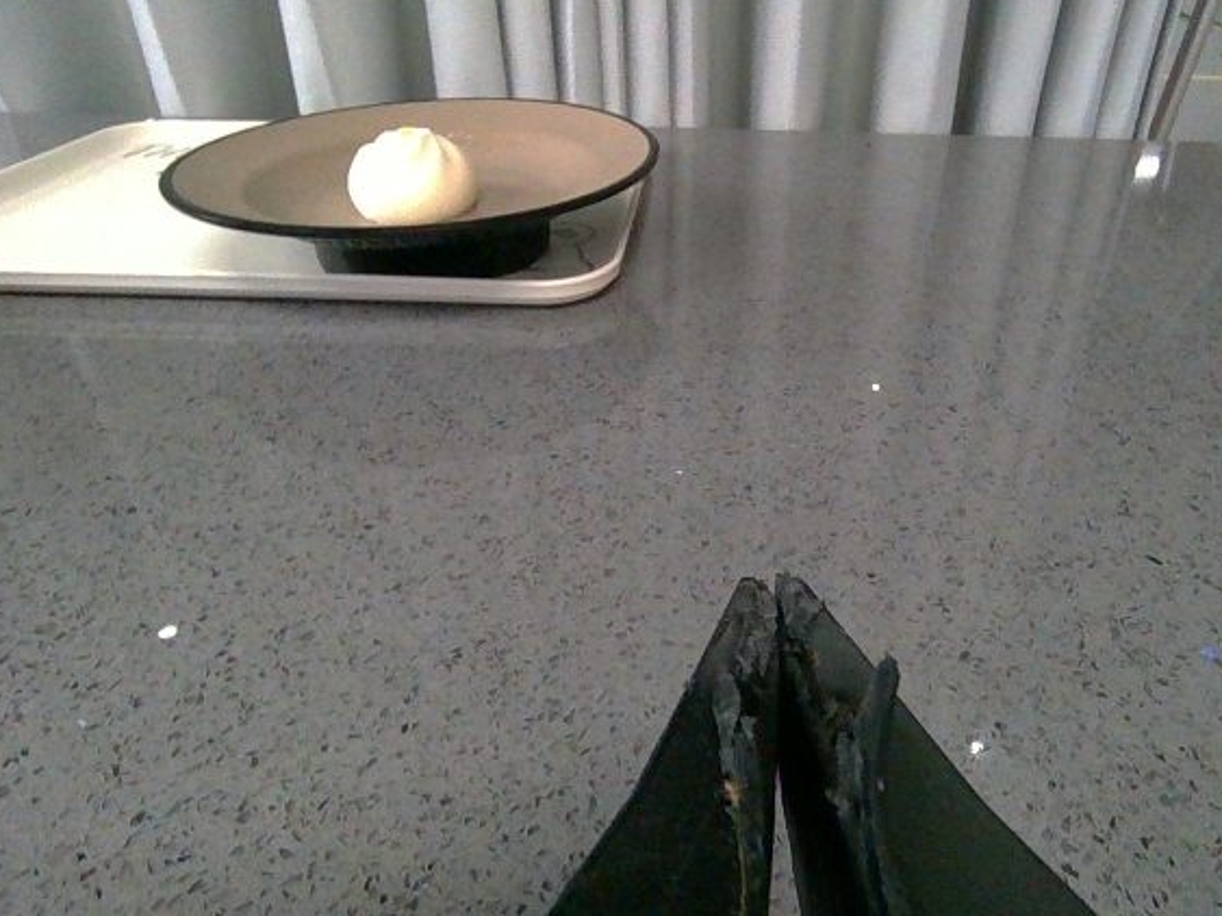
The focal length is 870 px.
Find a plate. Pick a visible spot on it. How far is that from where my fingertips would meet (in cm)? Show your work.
Where the fingertips would meet: pixel (747, 599), depth ≈ 10.0 cm
Plate: pixel (545, 157), depth ≈ 46.5 cm
Forward = object depth - fingertip depth = 46.5 - 10.0 = 36.5 cm
Right of the fingertips ≈ -8.0 cm
Down from the fingertips ≈ -15.6 cm
Distance = √(forward² + right² + down²) = √(36.5² + (-8.0)² + (-15.6)²) = 40.5 cm
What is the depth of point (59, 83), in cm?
69.2
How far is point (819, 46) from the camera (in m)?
0.639
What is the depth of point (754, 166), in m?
0.570
